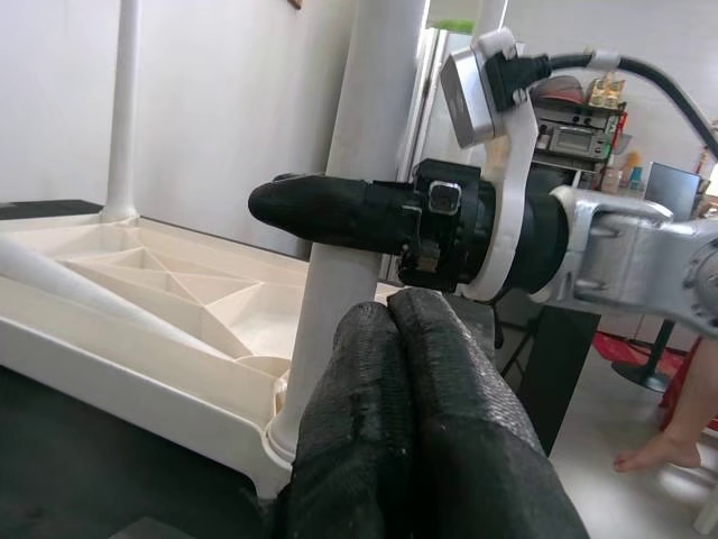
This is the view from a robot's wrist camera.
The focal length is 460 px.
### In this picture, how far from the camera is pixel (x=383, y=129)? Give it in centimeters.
20.2 cm.

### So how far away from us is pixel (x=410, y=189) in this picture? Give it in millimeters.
202 mm.

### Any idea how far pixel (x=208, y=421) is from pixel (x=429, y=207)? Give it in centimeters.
16.7 cm.

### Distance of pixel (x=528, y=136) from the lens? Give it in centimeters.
19.6 cm.

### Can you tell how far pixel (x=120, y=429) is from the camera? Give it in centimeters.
27.4 cm.

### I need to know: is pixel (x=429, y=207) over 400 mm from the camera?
No.

